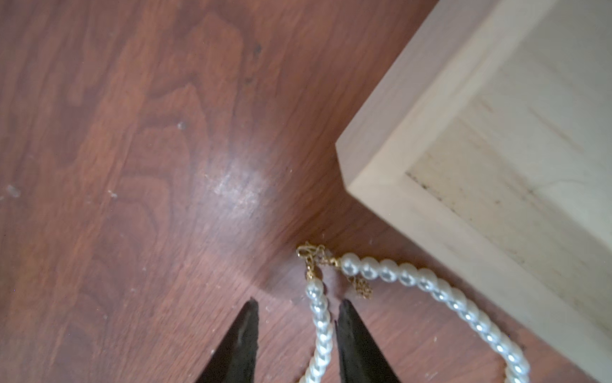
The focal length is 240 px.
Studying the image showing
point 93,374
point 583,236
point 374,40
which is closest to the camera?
point 374,40

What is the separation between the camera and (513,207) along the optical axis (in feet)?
0.28

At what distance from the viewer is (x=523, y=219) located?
0.09 meters

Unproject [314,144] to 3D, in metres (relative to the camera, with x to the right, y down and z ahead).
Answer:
(0.003, -0.015, 0.082)

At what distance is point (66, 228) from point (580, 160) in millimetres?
193

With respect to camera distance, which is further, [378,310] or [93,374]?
[93,374]

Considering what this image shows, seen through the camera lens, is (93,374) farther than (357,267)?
Yes

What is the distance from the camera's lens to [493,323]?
108 mm

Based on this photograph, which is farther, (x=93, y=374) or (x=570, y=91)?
(x=93, y=374)

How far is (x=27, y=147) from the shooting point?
86 mm

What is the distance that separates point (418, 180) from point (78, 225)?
0.448 ft

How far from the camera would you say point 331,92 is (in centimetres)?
7.6

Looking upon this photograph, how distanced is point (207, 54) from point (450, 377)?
169mm

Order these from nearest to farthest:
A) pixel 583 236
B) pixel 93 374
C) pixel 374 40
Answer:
pixel 374 40, pixel 583 236, pixel 93 374

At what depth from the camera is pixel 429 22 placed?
6.4 cm

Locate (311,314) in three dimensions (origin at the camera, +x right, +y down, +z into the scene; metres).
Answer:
(0.002, 0.052, 0.111)

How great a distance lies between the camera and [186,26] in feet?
0.23

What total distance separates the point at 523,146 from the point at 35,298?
0.21 metres

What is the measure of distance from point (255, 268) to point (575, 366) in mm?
151

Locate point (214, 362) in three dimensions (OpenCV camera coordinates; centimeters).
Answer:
(-2.5, 4.4, 6.7)

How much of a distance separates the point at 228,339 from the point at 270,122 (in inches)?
2.59

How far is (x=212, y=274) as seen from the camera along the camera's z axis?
0.345 feet

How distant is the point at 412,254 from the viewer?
9.8 cm
